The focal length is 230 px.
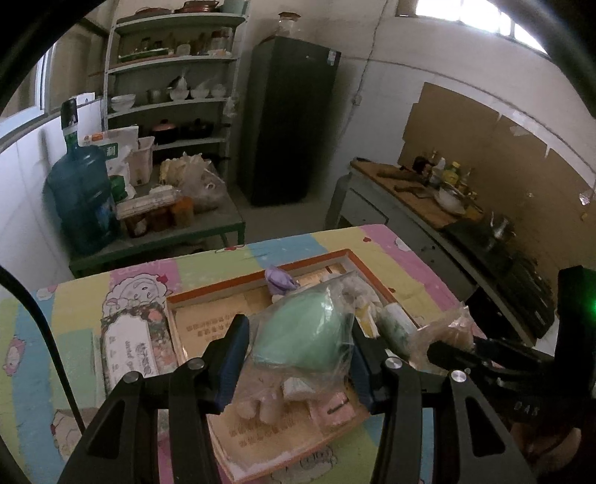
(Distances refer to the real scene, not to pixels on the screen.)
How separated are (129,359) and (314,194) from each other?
2.262 m

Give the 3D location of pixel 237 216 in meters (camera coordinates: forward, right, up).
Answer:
(0.928, -0.242, 0.185)

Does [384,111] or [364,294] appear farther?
[384,111]

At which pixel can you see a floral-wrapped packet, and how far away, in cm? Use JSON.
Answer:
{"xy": [130, 343], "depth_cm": 17.1}

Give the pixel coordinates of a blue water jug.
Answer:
(80, 194)

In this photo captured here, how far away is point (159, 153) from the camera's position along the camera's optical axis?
4.593 ft

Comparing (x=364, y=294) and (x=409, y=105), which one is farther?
(x=409, y=105)

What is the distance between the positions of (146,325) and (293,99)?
5.712 ft

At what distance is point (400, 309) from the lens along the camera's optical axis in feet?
0.873

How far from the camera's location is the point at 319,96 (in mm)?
1438

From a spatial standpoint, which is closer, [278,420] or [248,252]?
[278,420]

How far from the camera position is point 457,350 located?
0.409 feet

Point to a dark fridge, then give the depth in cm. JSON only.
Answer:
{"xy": [289, 119], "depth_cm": 150.2}

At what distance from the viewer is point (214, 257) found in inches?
14.08

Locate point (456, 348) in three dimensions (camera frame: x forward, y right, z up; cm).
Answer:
(12.7, 11.6, -6.3)

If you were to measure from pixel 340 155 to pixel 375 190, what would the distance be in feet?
3.291

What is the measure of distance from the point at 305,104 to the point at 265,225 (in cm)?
102.3

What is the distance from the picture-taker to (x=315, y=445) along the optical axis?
0.167 metres

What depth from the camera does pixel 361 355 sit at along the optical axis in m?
0.083

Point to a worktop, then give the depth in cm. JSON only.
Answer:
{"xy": [409, 197], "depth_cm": 89.5}

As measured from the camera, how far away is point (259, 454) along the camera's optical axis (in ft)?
0.543
